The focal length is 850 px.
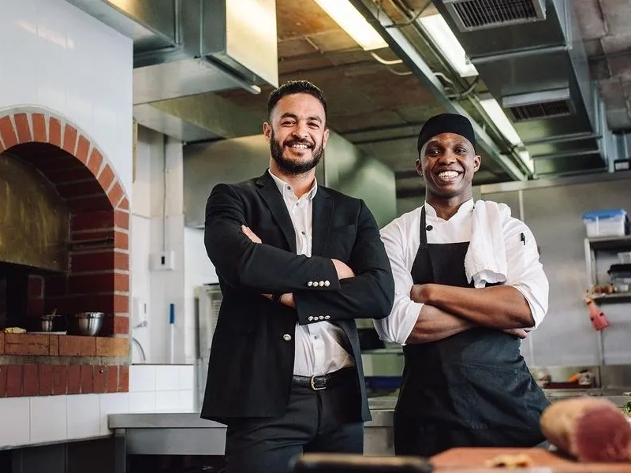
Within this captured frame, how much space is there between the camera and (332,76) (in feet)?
21.1

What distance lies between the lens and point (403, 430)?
6.94 feet

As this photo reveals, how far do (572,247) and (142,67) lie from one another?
3.50 meters

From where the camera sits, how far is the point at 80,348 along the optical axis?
3.62 meters

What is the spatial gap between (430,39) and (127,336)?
96.3 inches

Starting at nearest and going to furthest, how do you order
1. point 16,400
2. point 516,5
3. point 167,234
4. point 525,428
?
point 525,428 → point 16,400 → point 516,5 → point 167,234

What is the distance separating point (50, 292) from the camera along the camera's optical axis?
162 inches

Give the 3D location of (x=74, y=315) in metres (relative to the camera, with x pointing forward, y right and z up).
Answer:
(3.76, -1.07, -0.35)

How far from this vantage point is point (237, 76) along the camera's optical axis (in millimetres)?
4709

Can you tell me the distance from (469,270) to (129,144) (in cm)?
253

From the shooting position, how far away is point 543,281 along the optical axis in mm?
2228

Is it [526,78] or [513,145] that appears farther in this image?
[513,145]

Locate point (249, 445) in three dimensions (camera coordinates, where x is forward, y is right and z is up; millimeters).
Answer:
(1875, -145, -458)

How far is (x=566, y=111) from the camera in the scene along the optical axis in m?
5.44

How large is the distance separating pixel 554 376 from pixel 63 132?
13.4 ft

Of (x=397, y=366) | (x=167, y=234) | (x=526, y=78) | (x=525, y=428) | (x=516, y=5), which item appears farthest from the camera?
(x=397, y=366)

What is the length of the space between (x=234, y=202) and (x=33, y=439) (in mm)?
1720

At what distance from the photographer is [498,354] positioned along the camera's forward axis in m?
2.13

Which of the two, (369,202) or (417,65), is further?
(369,202)

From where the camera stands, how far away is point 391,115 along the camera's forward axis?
24.4 feet

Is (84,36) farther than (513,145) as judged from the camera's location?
No

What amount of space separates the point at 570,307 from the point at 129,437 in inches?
149

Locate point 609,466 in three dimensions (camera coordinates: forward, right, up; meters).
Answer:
(1.06, 0.36, -0.28)
